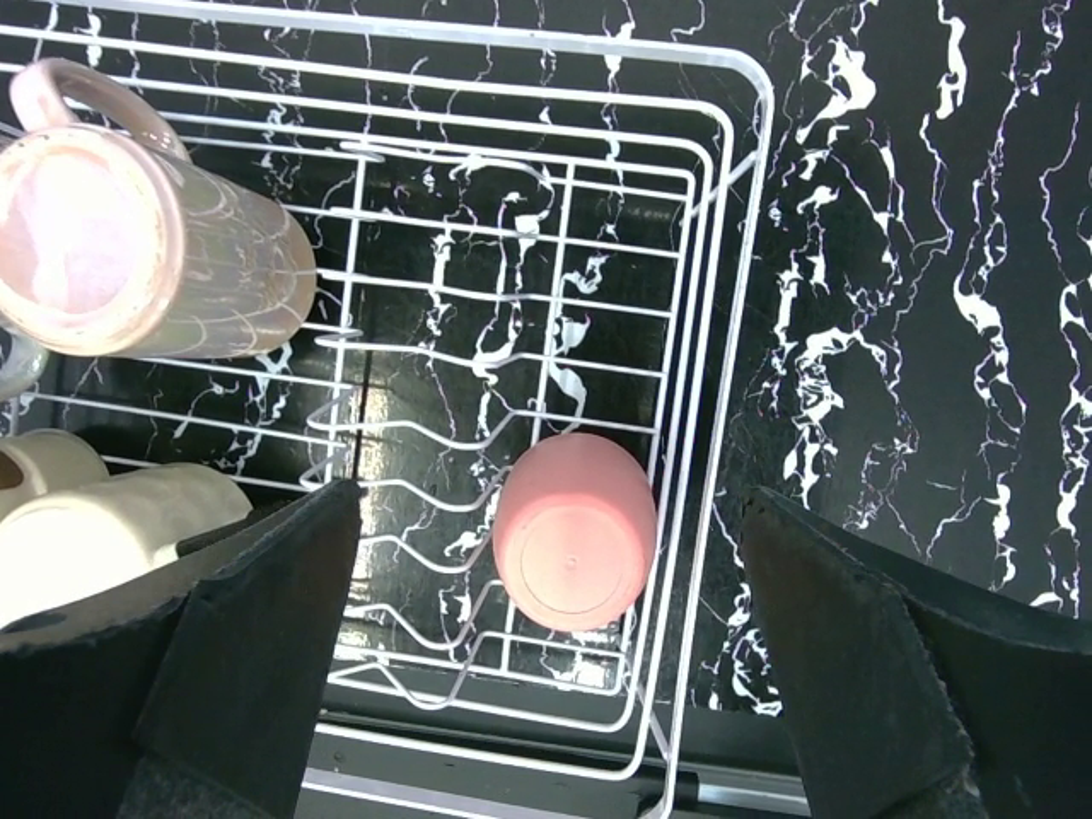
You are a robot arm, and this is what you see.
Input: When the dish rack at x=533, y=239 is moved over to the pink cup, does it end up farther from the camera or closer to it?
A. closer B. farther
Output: A
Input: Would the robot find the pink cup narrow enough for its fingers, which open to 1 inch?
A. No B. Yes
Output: A
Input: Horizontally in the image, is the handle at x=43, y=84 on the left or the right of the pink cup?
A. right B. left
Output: B
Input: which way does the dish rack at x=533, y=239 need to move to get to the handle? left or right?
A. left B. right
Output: A
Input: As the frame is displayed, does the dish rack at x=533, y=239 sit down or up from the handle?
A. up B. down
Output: B
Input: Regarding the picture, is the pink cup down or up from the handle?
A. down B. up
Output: A
